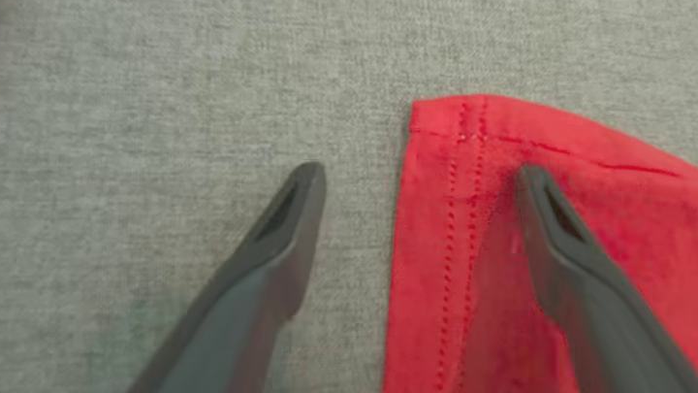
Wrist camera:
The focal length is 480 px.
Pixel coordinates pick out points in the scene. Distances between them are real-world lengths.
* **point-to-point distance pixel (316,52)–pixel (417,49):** 1.0 inches
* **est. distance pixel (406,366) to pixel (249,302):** 1.7 inches
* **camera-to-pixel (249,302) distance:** 3.0 inches
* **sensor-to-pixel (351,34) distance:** 4.4 inches
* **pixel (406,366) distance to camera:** 4.0 inches
